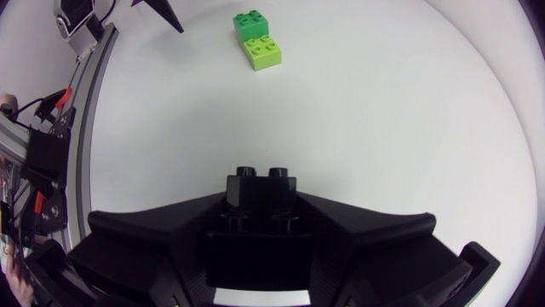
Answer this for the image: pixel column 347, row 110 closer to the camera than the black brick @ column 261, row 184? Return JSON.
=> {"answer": false}
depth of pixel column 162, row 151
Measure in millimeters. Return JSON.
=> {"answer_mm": 169}
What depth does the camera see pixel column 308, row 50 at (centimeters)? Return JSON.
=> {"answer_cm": 20.7}
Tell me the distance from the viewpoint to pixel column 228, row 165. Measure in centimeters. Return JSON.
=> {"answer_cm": 15.8}
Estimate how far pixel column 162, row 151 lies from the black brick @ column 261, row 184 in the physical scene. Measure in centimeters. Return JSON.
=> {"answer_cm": 12.6}
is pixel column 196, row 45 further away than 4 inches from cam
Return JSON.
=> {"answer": true}
